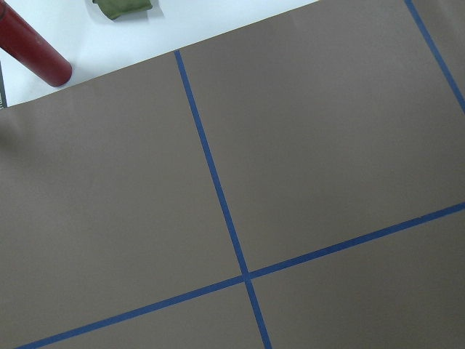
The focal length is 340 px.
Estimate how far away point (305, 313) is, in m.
0.48
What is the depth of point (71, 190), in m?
0.56
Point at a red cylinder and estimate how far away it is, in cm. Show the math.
Pixel: (19, 40)
Edges: (16, 58), (39, 34)
Span in pixels = √((39 − 16)² + (58 − 34)²) = 33 px
True span ≈ 6.0 cm
Depth = focal length × true span ÷ span in pixels = 340 × 6.0 ÷ 33 = 61.8 cm
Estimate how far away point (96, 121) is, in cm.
57.8
